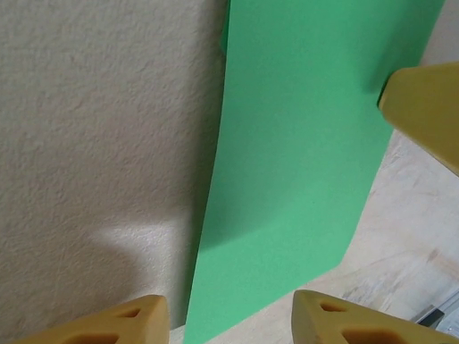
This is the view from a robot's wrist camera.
Q1. Left or right: where is the green sheet at pixel (x=318, y=38) relative to the jaws?
A1. Right

Q2. If the end effector travels 80 millimeters straight along where it's pointed, does it stop short of the green sheet at pixel (x=318, y=38)? (yes/no)
A2. No

Q3. The green sheet at pixel (x=318, y=38): does the gripper go up or down in its camera picture to point straight at it?
A3. Up

